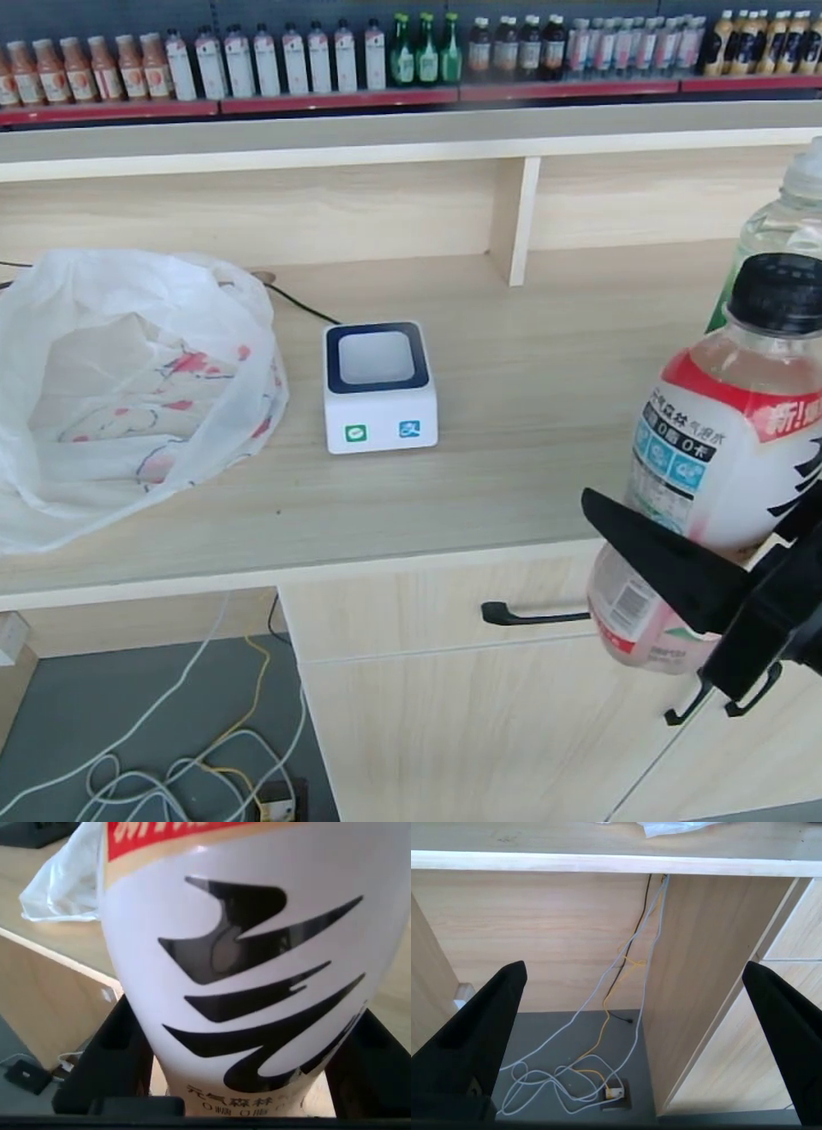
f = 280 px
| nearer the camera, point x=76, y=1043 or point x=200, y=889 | Point x=200, y=889 |
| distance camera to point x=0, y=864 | 68.1 centimeters |
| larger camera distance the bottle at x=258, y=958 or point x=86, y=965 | Point x=86, y=965 |
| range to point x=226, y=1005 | 6.1 centimeters |
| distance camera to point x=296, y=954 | 5.4 centimeters |
